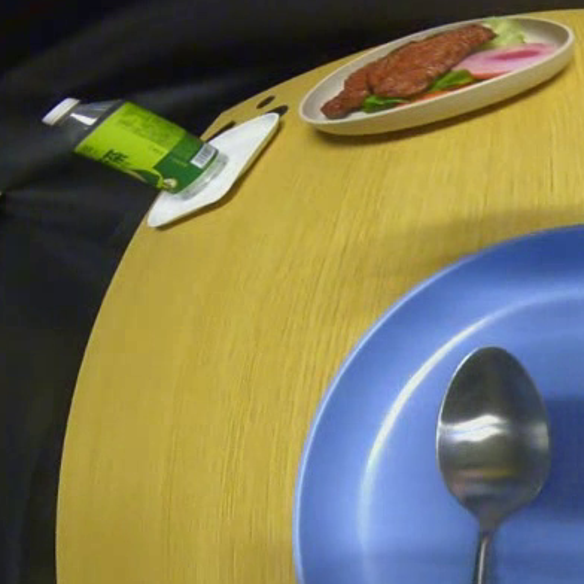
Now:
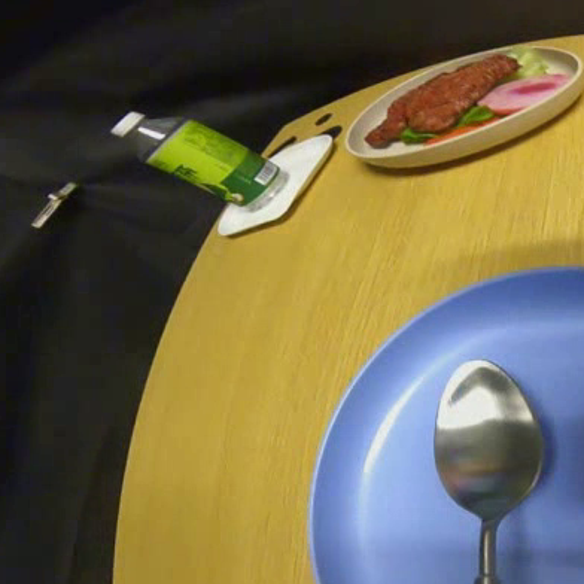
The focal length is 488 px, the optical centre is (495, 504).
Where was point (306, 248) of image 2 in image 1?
[253, 229]
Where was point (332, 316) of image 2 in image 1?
[294, 296]
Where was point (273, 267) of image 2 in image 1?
[214, 254]
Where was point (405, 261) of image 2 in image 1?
[382, 228]
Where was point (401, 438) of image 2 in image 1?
[407, 436]
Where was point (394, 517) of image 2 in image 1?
[408, 538]
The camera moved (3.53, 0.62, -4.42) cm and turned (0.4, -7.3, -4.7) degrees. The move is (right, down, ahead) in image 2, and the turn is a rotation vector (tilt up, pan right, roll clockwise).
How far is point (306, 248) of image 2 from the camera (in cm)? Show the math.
Same point in image 1: (253, 229)
Lens distortion: too large to triangulate
Depth by eye ≈ 29.6 cm
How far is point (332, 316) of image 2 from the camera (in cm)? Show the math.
Same point in image 1: (294, 296)
Lens distortion: too large to triangulate
Depth by eye ≈ 26.5 cm
